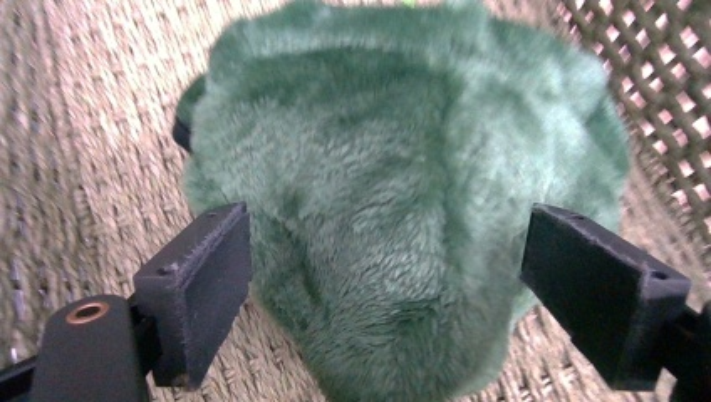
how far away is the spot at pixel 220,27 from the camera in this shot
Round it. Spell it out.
Seven inches.
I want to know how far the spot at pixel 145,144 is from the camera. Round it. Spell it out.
Seven inches.
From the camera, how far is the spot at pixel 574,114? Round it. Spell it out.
Five inches.
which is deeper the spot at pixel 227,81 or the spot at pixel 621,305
The spot at pixel 227,81.
